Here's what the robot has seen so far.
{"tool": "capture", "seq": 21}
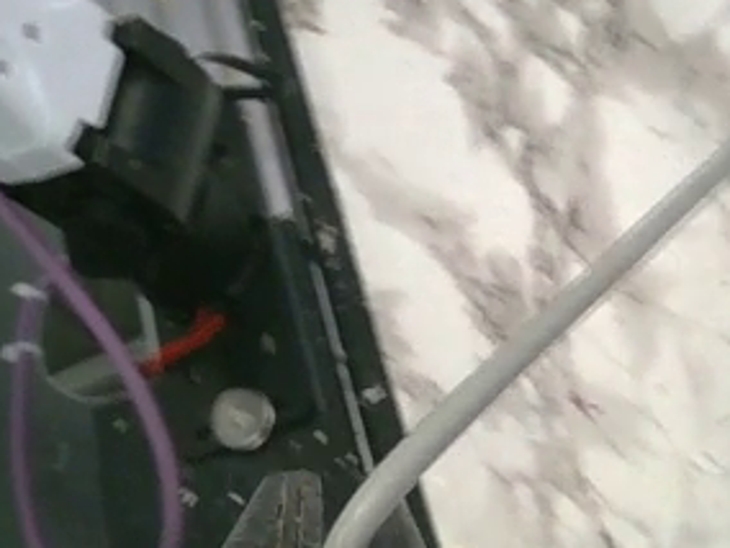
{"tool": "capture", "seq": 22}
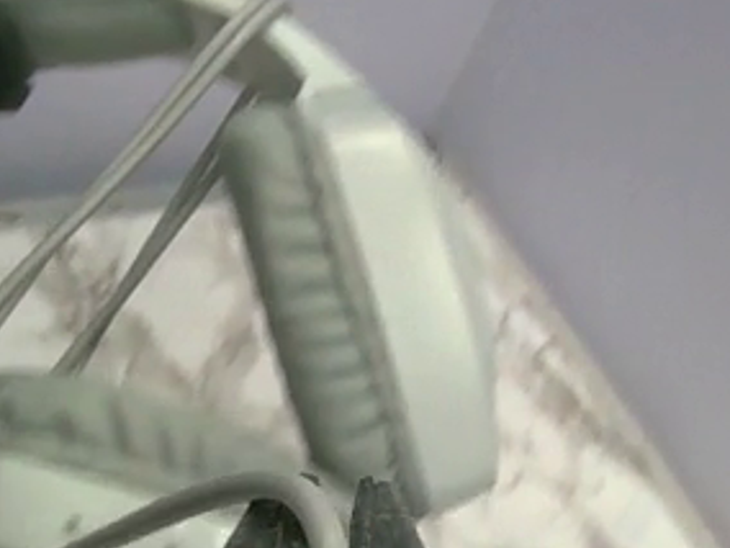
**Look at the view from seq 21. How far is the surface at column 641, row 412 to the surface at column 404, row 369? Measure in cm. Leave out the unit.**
10.8

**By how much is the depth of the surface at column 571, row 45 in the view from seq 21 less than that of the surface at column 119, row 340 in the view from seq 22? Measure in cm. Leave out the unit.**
20.4

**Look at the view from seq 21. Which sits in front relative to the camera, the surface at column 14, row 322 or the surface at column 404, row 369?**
surface at column 404, row 369

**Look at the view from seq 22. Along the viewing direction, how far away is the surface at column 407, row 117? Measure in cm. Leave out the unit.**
99.9

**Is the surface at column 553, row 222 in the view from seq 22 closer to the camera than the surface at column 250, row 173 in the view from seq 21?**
No

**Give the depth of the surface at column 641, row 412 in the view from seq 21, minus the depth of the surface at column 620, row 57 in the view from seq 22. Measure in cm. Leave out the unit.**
-38.2

